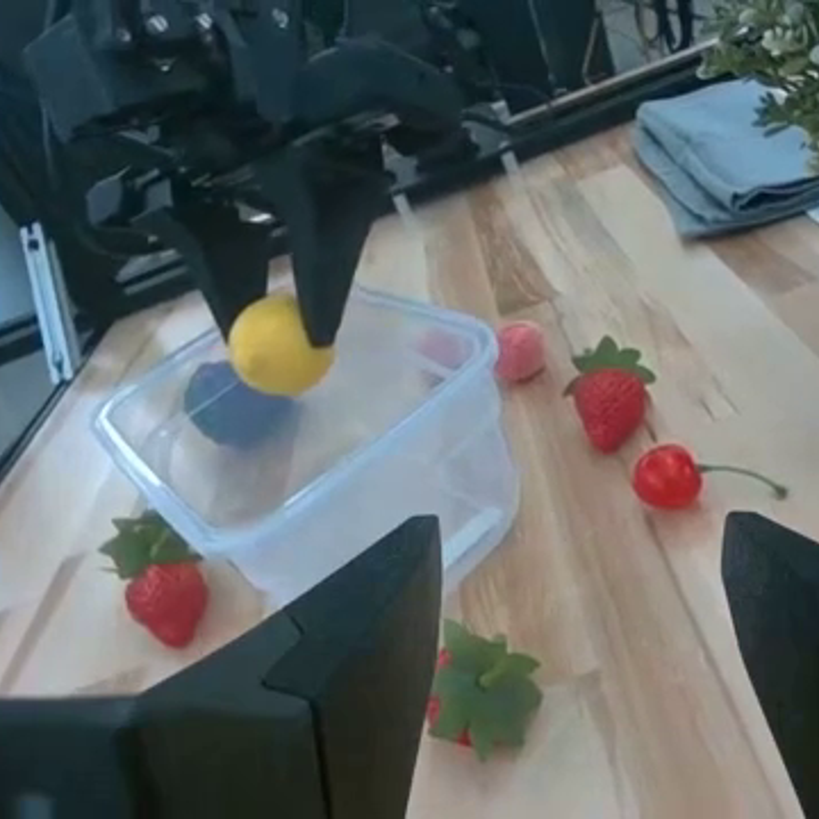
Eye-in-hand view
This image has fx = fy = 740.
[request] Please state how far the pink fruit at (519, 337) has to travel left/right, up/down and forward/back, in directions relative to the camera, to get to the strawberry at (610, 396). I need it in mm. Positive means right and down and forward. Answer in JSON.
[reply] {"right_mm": 38, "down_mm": 32, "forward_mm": -68}
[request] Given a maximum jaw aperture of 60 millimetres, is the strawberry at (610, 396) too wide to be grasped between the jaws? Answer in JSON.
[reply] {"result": false}
